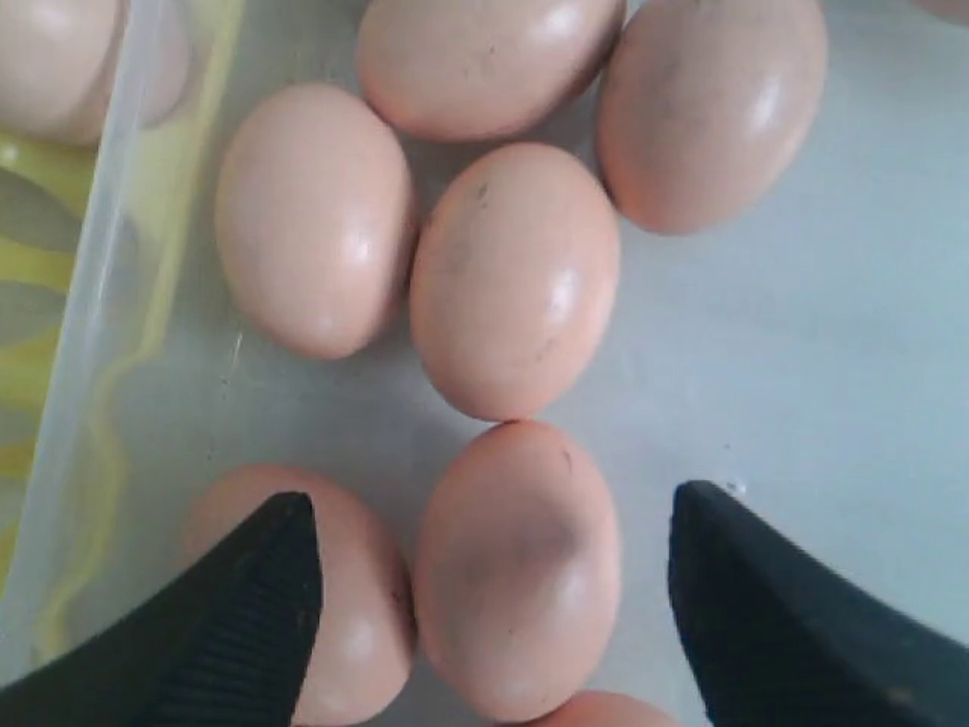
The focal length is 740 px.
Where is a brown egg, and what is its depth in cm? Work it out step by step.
Position in the image: (517, 571)
Edges: (415, 572), (620, 572)
Span in the image = 620 - 415 = 205 px
Real span ≈ 3.9 cm
Distance from the camera = focal length · real span / span in the image = 740 · 3.9 / 205 = 14.1 cm
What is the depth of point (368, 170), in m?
0.14
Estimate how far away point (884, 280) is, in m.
0.18
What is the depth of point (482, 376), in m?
0.14
